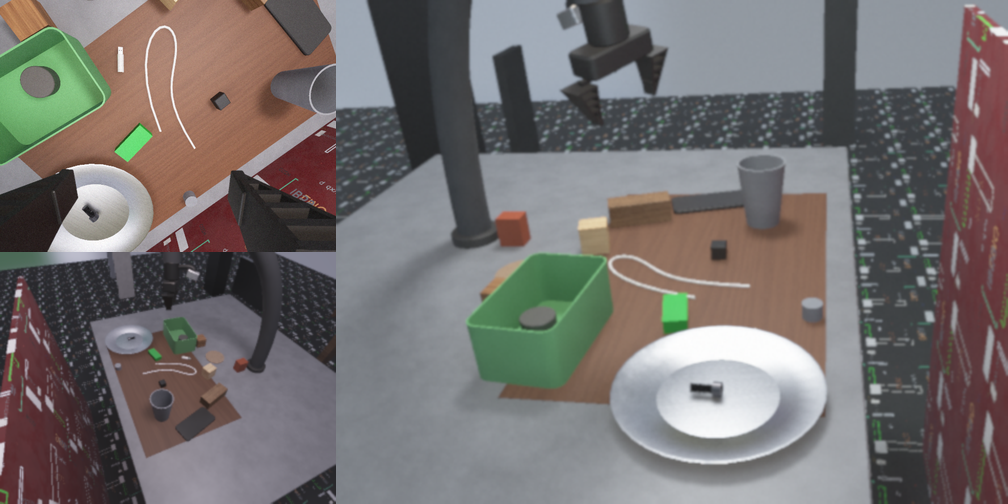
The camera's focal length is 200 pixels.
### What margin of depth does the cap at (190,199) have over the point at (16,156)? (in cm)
roughly 14.8 cm

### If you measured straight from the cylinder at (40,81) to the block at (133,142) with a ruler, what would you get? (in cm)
roughly 19.0 cm

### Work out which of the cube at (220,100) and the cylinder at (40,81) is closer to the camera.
the cylinder

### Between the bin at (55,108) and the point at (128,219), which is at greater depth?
the point at (128,219)

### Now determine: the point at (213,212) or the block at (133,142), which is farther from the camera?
the point at (213,212)

